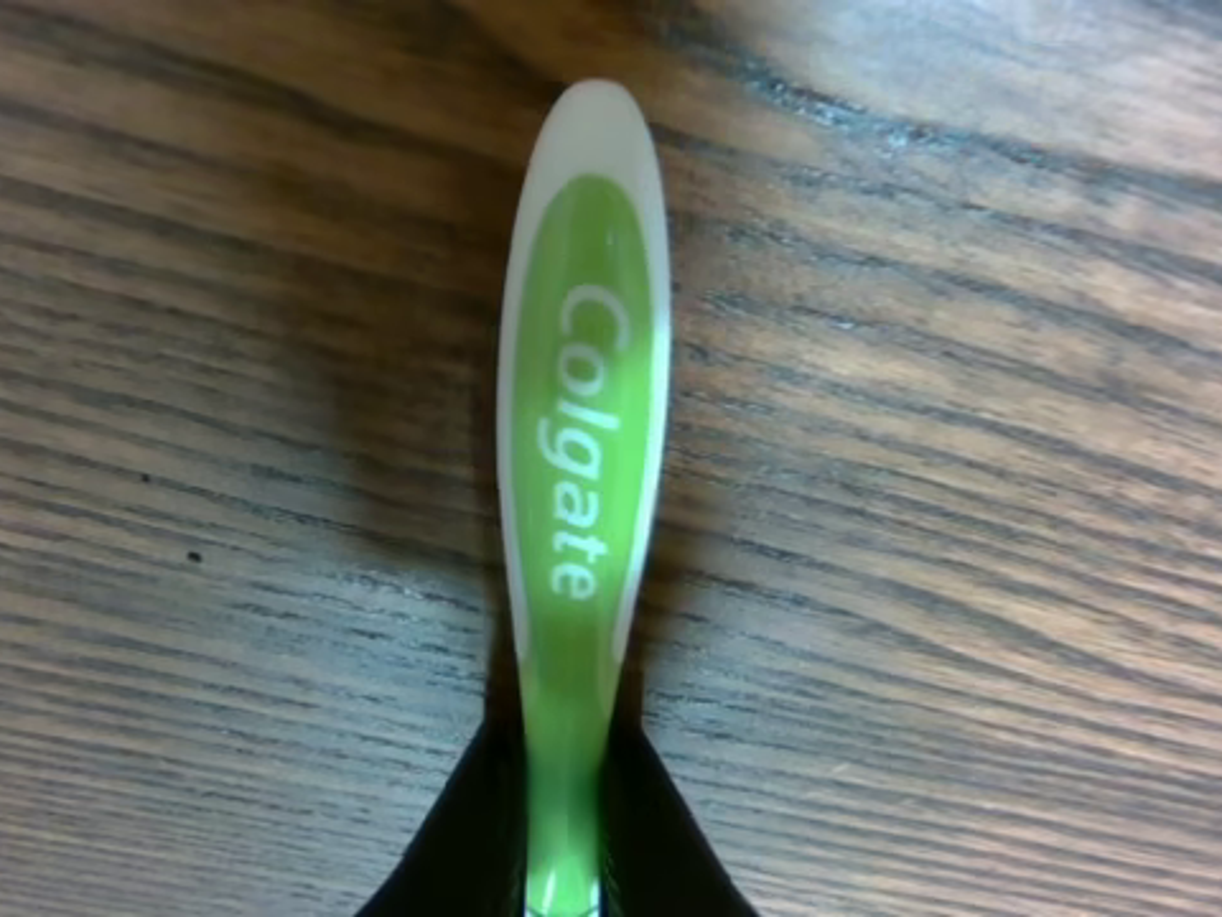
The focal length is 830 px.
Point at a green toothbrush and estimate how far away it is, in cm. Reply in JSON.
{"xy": [586, 276], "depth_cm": 6.3}
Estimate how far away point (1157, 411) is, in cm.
7.2
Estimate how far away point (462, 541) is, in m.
0.08
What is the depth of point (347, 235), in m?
0.07
